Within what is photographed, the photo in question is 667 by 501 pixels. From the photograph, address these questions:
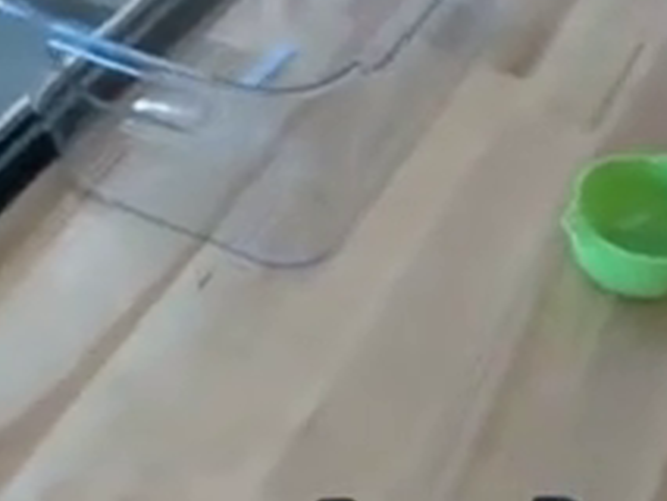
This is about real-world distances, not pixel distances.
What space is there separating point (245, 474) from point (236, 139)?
19.2cm

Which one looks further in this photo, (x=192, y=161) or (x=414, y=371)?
(x=192, y=161)

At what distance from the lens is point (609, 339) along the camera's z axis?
427 millimetres

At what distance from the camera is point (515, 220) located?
477mm

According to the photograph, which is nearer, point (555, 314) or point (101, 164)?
point (555, 314)

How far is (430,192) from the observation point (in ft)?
1.61

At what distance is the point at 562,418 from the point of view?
0.40 metres

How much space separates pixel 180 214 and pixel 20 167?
8.1cm

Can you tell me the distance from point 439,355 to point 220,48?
0.772 feet

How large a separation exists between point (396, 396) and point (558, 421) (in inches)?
2.61

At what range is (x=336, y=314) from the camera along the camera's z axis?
0.44 metres

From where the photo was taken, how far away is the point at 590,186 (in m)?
0.45

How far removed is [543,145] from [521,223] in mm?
58

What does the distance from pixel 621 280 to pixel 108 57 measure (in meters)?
0.23

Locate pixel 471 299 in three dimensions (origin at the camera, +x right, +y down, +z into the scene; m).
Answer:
(0.061, 0.022, 0.445)

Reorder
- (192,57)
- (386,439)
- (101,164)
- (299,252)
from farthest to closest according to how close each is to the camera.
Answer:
1. (192,57)
2. (101,164)
3. (299,252)
4. (386,439)

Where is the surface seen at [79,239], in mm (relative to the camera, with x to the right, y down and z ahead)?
(-116, -4, 471)

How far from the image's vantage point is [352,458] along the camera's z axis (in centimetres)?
38.9

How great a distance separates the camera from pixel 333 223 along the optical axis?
47.6 cm

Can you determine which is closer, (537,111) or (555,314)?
(555,314)

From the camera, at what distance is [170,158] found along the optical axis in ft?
1.66

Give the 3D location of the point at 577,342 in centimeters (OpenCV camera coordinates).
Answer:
(10.4, 4.0, 42.7)

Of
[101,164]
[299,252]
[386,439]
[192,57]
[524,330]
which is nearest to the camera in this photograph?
[386,439]
